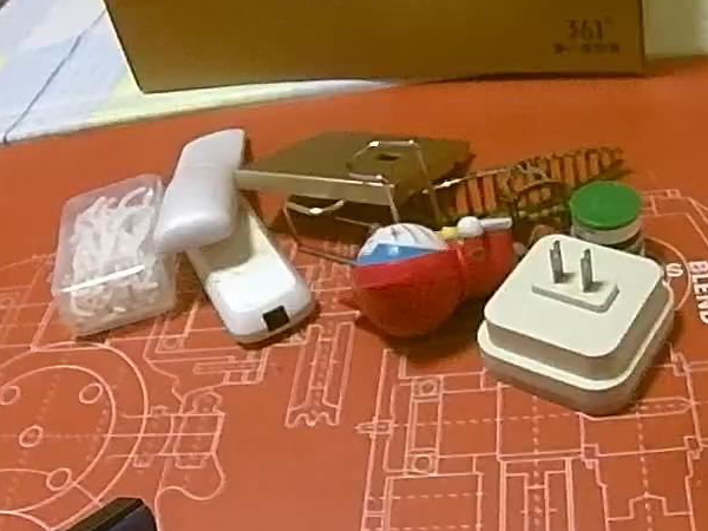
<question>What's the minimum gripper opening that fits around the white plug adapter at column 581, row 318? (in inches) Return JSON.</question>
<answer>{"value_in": 2.6}</answer>
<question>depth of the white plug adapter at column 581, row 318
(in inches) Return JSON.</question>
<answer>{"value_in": 12.6}</answer>
